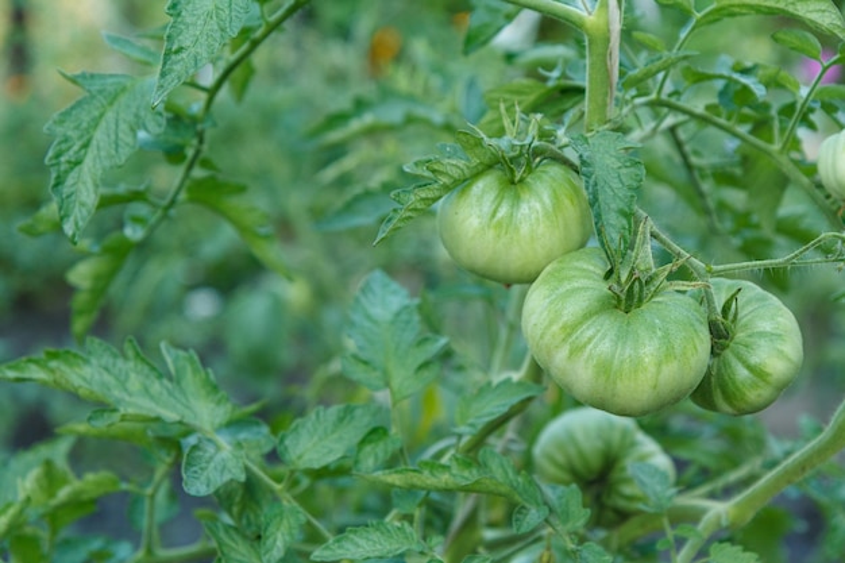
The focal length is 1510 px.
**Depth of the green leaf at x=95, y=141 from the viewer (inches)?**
about 28.0in

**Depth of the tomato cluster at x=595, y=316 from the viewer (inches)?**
about 24.6in

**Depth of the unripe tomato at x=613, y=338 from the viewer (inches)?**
about 24.4in

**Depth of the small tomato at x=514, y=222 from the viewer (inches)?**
about 25.8in

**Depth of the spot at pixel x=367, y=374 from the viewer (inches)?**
about 31.0in

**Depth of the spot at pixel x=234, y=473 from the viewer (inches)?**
about 28.1in

